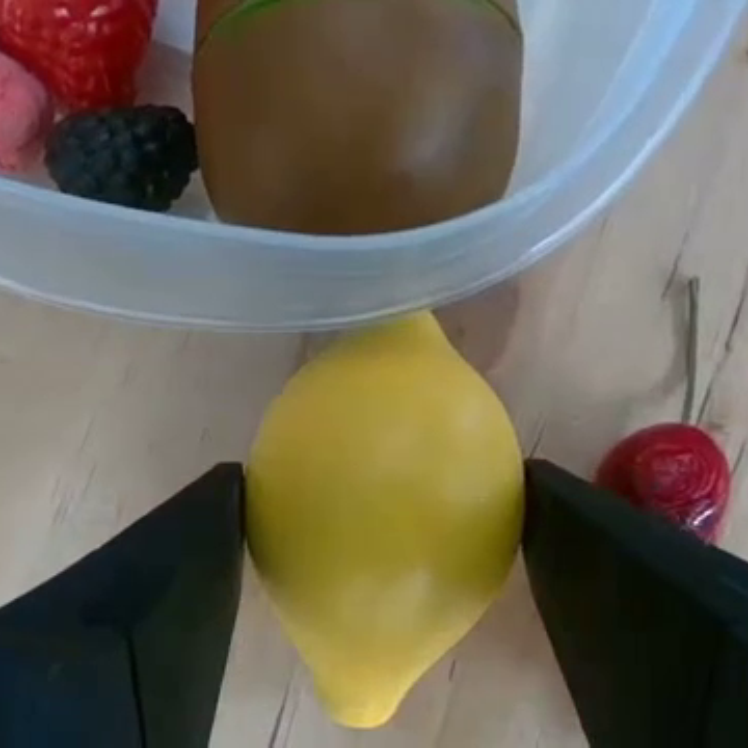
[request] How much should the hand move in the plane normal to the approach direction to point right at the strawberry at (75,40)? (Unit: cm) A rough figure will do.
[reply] Go 5 cm left and 7 cm up.
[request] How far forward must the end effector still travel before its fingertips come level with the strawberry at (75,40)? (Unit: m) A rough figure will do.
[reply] Around 0.03 m forward.
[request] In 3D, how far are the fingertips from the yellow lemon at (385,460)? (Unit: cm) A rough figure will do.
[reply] Distance is 2 cm.
